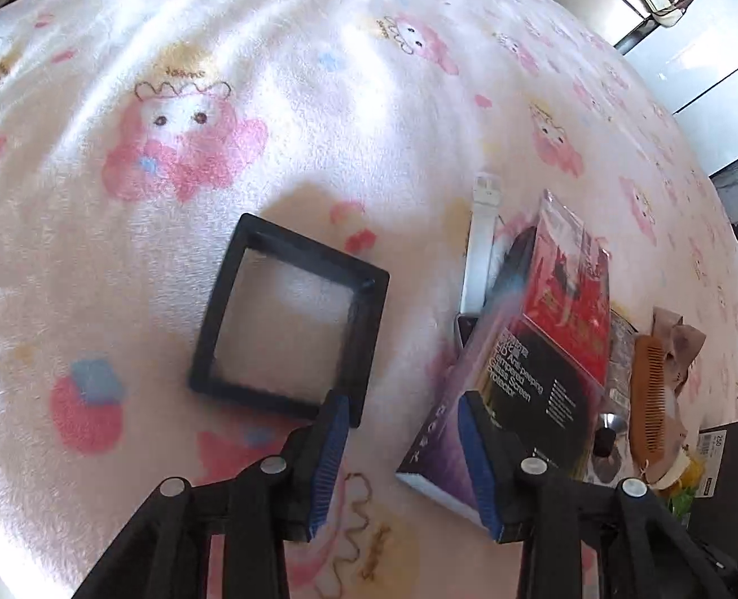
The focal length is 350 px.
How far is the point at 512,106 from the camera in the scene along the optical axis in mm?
258

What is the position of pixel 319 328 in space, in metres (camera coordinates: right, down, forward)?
(-0.021, 0.012, 0.144)

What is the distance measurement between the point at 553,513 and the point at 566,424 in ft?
0.421

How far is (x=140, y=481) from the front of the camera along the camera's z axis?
0.083m

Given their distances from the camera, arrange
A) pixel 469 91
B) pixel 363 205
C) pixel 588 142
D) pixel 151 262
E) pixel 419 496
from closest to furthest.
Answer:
pixel 151 262 < pixel 419 496 < pixel 363 205 < pixel 469 91 < pixel 588 142

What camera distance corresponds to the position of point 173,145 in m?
0.127

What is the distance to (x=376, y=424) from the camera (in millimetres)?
143

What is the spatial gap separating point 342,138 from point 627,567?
8.00 inches

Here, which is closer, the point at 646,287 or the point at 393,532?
the point at 393,532

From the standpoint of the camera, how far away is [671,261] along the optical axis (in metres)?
0.323

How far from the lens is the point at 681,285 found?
321 millimetres

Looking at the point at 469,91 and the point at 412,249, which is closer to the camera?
the point at 412,249

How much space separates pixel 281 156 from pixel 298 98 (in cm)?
4.4

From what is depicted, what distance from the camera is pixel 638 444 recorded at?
210 millimetres

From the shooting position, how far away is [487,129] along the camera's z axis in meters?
0.231

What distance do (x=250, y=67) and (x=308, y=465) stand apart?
19.7 centimetres

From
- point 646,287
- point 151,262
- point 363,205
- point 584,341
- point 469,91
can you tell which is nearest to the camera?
point 151,262

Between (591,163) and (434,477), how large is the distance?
1.146 ft

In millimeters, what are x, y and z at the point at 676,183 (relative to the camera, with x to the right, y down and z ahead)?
(573, -231, 434)

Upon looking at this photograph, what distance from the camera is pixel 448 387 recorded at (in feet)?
0.500

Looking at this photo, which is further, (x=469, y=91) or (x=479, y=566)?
(x=469, y=91)

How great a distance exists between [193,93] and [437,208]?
149mm

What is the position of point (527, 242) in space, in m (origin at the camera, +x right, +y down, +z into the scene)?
(0.098, -0.036, 0.198)
